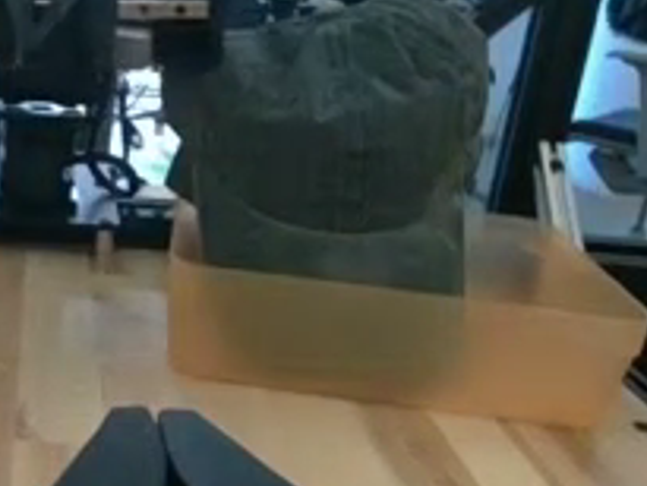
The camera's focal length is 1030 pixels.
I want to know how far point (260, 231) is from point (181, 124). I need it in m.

0.079 meters

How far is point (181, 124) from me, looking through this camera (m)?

0.595 meters

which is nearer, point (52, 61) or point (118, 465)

point (118, 465)

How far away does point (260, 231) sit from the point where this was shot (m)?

0.583 meters

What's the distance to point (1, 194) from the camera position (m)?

0.739 meters

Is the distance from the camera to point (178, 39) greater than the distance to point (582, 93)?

no

